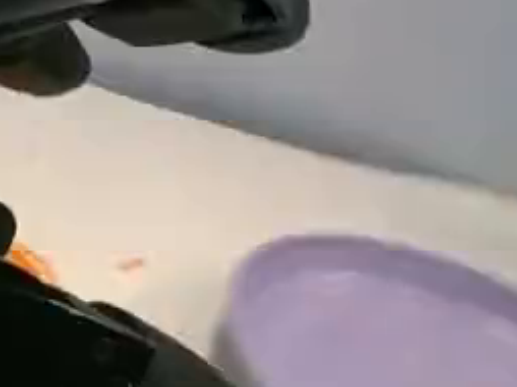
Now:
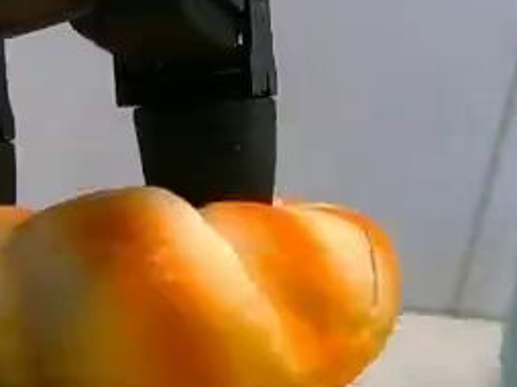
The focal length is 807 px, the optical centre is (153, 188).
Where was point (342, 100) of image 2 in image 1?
[484, 9]
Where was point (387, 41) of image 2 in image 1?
out of view
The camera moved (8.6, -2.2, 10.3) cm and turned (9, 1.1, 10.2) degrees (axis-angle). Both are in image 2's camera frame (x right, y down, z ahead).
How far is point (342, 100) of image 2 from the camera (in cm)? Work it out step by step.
In image 1: (484, 9)
Lens distortion: small
Corrected for the turn = (484, 9) rotated by (-9, -1.1, -10.2) degrees = (433, 87)
Parallax in x = 433 - 342 = 91 px
Pixels from centre = 433 - 153 = 280 px
Depth = (focal length * move right - pixels from centre * move ahead) / parallax = (807 * 8.6 - 280 * 10.3) / 91 = (6940.2 - 2884) / 91 = 4056.2 / 91 = 44.6 cm
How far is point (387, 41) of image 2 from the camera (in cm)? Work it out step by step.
In image 1: out of view, so can't triangulate
Depth by eye: about 43.3 cm
